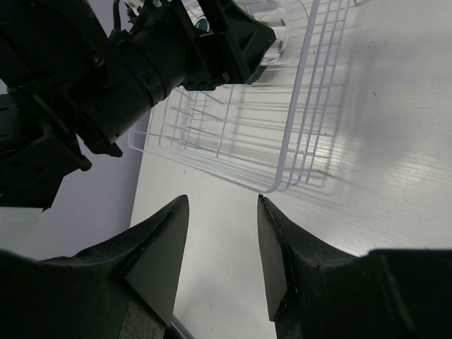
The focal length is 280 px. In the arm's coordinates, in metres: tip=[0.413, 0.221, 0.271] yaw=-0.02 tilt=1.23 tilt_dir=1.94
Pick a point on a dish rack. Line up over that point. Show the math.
Dish rack: pixel (261, 135)
Where the gripper would land: (388, 212)
Error right in the picture ~ -0.187 m
Error up in the picture ~ 0.133 m
Picture right, in the arm's axes = (cos(yaw), sin(yaw)) = (cos(-0.02), sin(-0.02)) = (1.000, -0.020)
Picture up, in the arm's axes = (-sin(yaw), cos(yaw)) = (0.020, 1.000)
Move = error right * picture right + error up * picture up = -0.187 * (1.000, -0.020) + 0.133 * (0.020, 1.000) = (-0.184, 0.137) m
Goal = tip + move = (0.413, 0.221) + (-0.184, 0.137) = (0.229, 0.358) m
Distance to move = sqrt((-0.184)**2 + 0.137**2) = 0.229 m
Lined up to begin with (within 0.02 m)? 0.229 >= 0.02, so no
